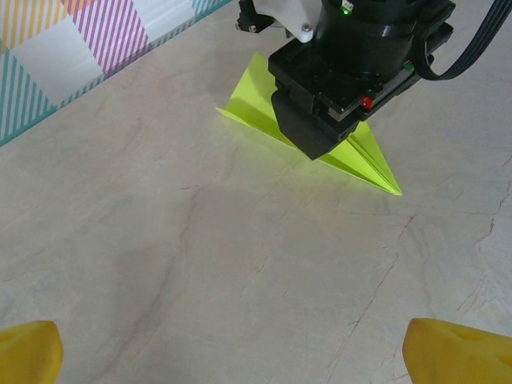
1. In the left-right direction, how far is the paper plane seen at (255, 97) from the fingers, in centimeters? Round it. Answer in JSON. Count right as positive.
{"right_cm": 3}
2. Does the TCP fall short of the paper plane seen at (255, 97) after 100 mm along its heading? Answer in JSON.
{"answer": true}
